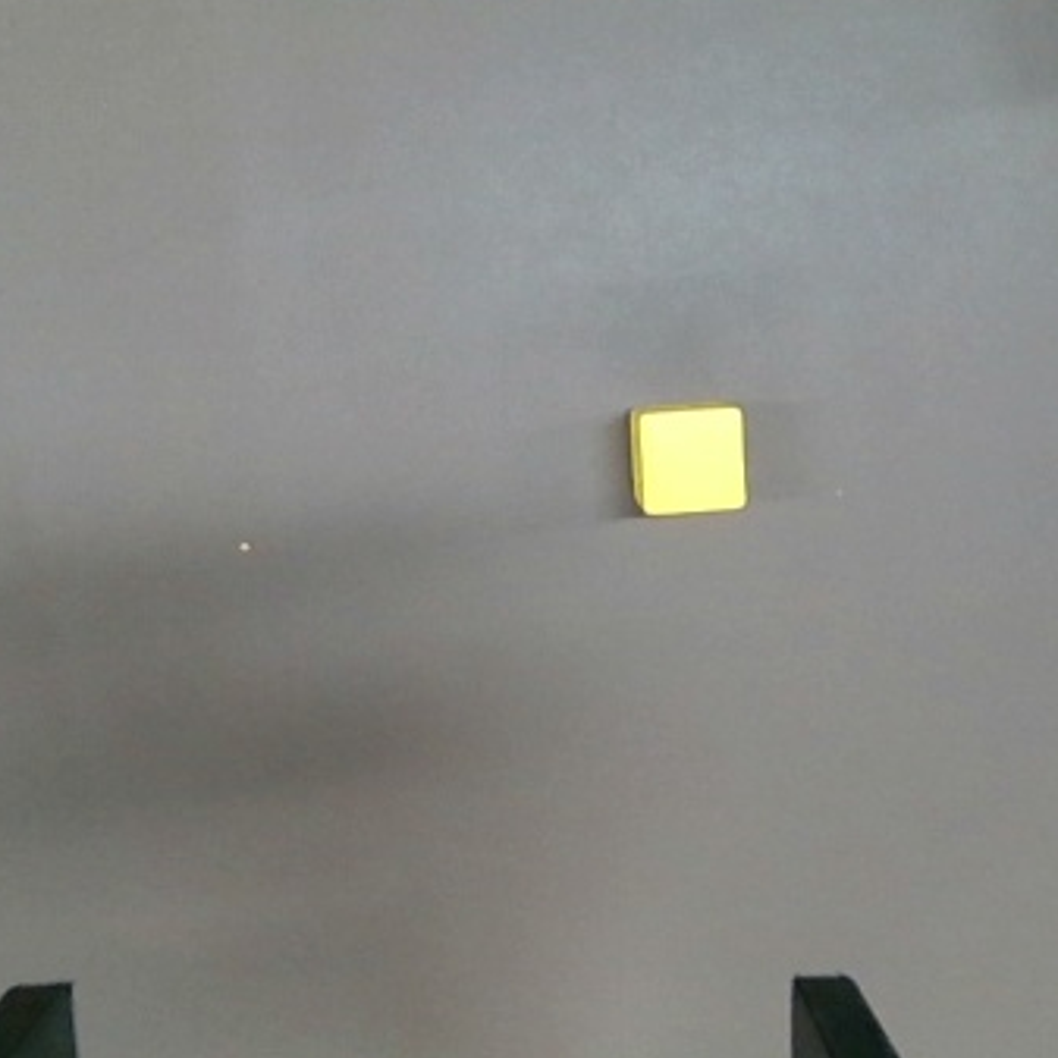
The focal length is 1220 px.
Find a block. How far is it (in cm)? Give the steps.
Location: (692, 463)
Opposite edges: (629, 461), (745, 461)
Apparent size = 745 - 629 = 116 px
Actual size ≈ 5.6 cm
Distance from the camera = focal length · actual size / apparent size = 1220 · 5.6 / 116 = 58.9 cm
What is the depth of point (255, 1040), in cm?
69.6
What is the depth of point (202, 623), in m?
0.650
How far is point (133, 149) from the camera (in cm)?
60.4
